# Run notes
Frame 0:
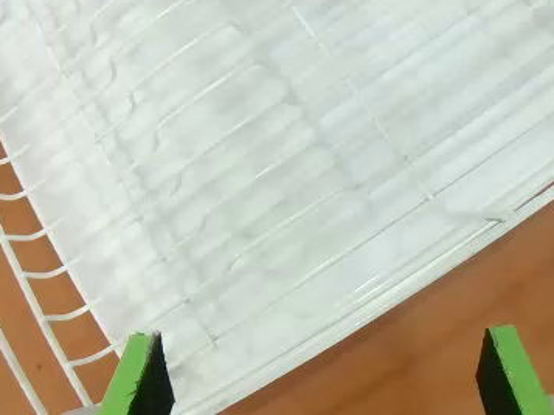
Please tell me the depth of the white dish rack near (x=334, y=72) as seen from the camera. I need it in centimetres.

30.0 cm

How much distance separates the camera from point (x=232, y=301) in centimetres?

30.2 cm

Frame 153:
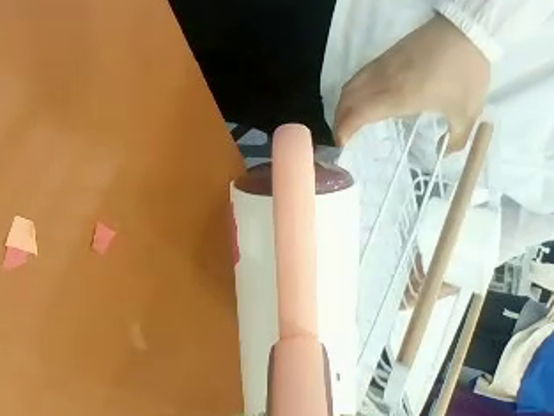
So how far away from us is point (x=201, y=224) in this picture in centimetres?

65.2 cm

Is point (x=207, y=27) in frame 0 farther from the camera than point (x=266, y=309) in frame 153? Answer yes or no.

Yes

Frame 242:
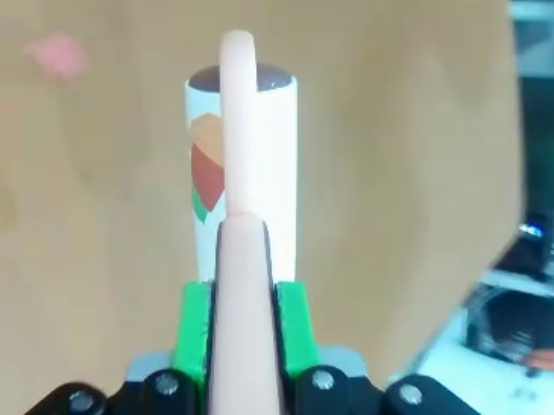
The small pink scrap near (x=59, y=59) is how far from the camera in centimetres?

27.3 cm

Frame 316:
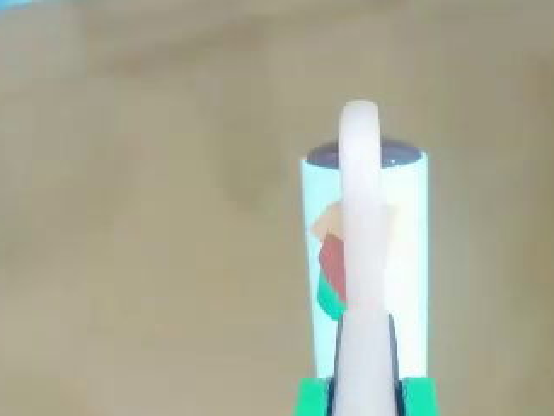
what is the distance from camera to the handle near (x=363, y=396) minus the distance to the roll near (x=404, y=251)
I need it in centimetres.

-5.2 cm

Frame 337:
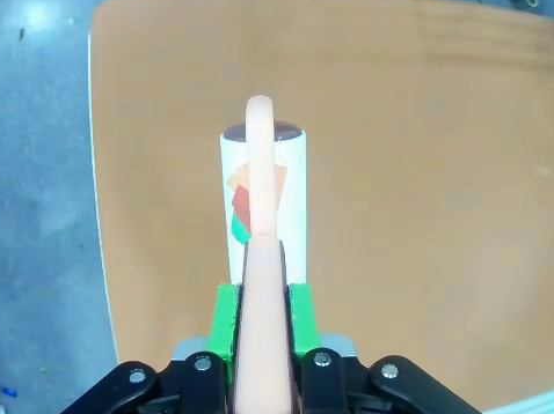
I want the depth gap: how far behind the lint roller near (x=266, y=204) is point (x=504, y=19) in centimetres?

29.1 cm

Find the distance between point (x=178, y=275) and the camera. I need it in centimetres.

47.4 cm

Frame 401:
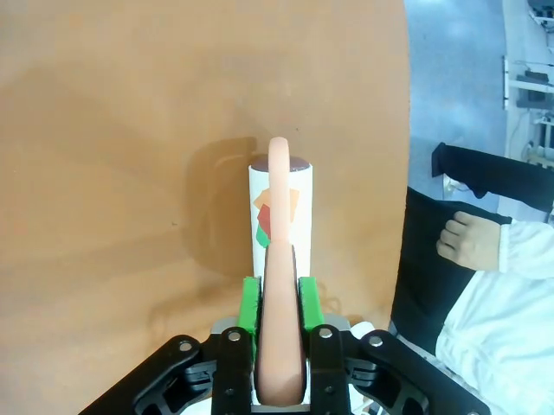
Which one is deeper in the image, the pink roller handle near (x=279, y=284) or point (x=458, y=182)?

Point (x=458, y=182)

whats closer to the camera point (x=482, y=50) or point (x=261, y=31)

Point (x=261, y=31)

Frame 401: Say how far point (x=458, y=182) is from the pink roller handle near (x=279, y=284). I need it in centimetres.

195.6 cm

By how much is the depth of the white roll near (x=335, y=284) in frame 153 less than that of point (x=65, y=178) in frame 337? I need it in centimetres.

104.6 cm

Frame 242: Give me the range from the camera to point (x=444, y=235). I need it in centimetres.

65.8 cm

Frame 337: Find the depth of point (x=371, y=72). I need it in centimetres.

45.9 cm

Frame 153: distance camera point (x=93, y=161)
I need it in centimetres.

50.1 cm

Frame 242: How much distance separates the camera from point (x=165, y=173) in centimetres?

33.9 cm

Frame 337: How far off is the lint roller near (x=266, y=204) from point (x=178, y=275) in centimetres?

33.1 cm

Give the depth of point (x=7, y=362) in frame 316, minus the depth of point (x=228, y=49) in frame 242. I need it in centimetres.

21.1 cm

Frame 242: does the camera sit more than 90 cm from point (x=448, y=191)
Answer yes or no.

No

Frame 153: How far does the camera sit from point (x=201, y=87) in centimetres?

59.7 cm

